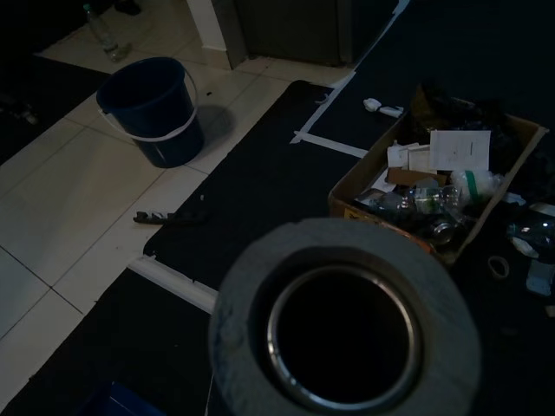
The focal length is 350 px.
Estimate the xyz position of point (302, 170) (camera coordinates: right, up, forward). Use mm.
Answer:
(69, 98, 979)

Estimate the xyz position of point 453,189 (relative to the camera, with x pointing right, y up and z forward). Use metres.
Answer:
(0.347, 0.032, 0.688)

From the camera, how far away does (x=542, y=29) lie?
1168mm

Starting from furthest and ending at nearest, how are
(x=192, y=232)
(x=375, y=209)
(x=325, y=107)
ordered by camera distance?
(x=325, y=107)
(x=192, y=232)
(x=375, y=209)

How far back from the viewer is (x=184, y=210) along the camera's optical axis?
0.971m

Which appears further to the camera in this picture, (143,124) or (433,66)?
(433,66)

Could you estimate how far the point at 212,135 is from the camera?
115.1 centimetres

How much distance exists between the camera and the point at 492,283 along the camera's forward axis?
0.697 metres

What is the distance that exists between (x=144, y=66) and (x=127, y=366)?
0.827m

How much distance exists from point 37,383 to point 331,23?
1248 mm

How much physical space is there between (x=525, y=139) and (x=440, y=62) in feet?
1.782

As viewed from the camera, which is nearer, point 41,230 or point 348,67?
point 41,230

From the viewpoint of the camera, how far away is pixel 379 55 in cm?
125.1

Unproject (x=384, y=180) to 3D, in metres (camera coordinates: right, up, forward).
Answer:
(0.239, 0.055, 0.785)

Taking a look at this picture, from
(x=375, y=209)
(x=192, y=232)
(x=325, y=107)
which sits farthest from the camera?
(x=325, y=107)

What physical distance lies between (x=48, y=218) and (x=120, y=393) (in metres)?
0.625

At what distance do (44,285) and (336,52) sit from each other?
44.53 inches

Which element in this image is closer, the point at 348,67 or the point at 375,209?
the point at 375,209

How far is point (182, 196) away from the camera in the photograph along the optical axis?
39.81 inches

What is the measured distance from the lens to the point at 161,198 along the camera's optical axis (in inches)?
40.13

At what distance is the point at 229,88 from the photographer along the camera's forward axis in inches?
51.07

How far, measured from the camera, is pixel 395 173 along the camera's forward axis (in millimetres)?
760

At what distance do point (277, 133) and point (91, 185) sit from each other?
1.999ft
